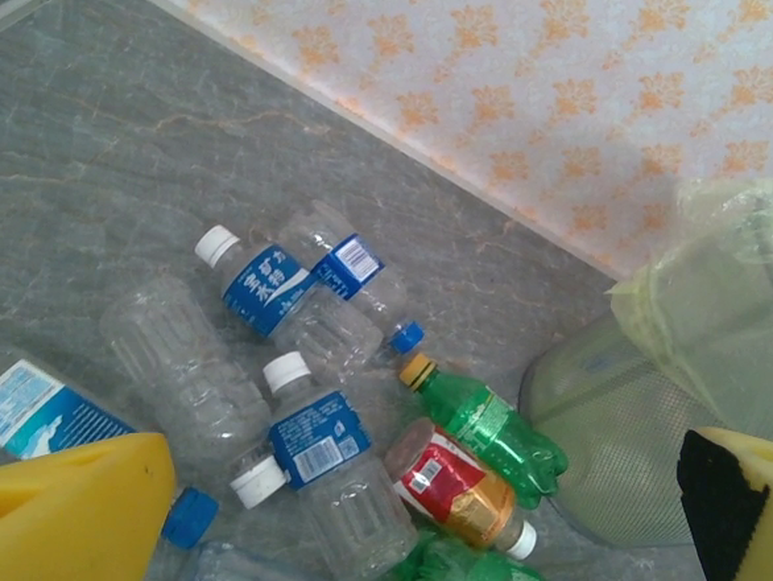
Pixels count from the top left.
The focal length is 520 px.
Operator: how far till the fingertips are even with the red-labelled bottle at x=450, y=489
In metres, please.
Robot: 0.203 m ahead.
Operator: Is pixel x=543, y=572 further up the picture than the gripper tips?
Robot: No.
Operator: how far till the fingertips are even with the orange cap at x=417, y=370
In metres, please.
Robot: 0.297 m ahead.
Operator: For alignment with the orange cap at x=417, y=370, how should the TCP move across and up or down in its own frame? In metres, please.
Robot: It's 0.004 m left and 0.206 m down in the gripper's frame.
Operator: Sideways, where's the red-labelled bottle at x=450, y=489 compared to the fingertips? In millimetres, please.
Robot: Something like 21 mm right.
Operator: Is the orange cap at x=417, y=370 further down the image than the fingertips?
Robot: No.
